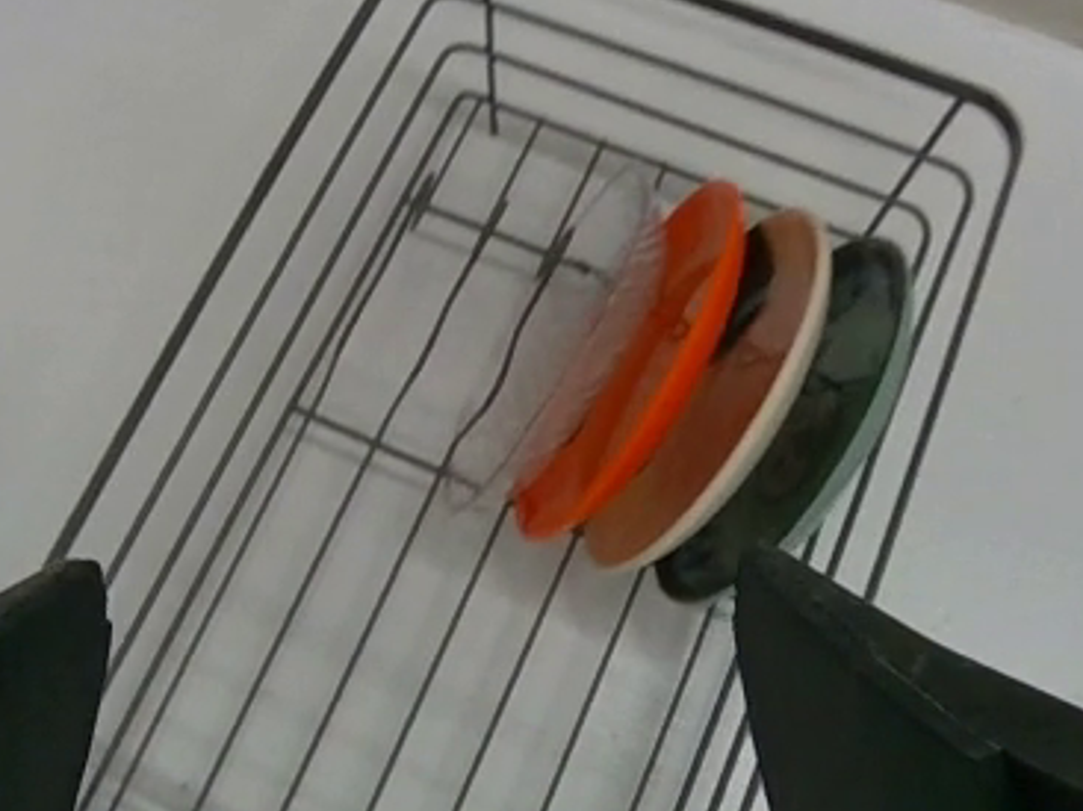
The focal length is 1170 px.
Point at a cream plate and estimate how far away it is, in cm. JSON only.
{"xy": [736, 405], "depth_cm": 37.7}
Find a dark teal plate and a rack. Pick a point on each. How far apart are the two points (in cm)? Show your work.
Dark teal plate: at (842, 378), depth ≈ 37.7 cm
Rack: at (299, 160), depth ≈ 55.6 cm
Gap in the image plane ≈ 22.9 cm
Depth gap = 55.6 − 37.7 = 17.9 cm
Total distance = √(gap in the image plane² + depth gap²) = √(22.9² + 17.9²) = 29.1 cm
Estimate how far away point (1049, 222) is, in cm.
53.0
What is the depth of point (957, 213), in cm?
53.3
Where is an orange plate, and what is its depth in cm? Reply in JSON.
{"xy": [659, 337], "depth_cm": 41.4}
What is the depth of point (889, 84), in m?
0.555
